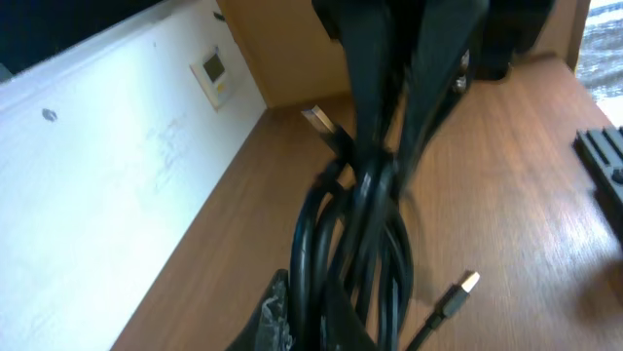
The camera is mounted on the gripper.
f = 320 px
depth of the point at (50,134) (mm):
479
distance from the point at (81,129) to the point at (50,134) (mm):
48
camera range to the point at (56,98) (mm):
494
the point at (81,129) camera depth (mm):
523
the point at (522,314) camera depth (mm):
361
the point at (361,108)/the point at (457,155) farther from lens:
point at (457,155)
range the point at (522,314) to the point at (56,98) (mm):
717
